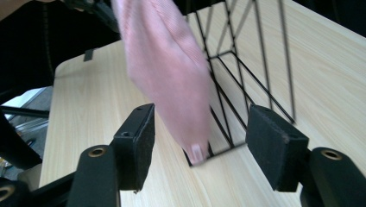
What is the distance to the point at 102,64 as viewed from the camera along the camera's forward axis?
0.443 meters

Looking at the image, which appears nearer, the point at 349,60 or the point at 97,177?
the point at 97,177

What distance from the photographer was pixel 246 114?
11.33 inches

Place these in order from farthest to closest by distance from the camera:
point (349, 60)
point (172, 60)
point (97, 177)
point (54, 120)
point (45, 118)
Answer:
point (45, 118) > point (54, 120) > point (349, 60) > point (172, 60) > point (97, 177)

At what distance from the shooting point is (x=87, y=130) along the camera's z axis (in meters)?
0.329

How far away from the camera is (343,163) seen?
0.061 metres

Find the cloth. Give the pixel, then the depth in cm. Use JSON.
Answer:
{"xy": [165, 65], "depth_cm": 17.6}

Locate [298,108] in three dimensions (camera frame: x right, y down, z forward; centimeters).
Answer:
(17.2, 0.7, 27.7)

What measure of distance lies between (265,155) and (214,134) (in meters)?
0.195

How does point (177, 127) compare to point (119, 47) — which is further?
point (119, 47)

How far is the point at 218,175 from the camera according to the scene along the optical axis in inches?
9.51

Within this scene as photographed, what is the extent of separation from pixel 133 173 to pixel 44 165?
318 mm

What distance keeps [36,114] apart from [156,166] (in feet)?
4.360

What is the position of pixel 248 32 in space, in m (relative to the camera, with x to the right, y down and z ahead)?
(0.143, -0.155, 0.408)

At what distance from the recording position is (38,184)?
39.1 centimetres

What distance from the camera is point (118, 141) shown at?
2.74 inches

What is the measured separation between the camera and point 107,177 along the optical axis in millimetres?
56

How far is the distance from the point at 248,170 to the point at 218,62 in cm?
21.1
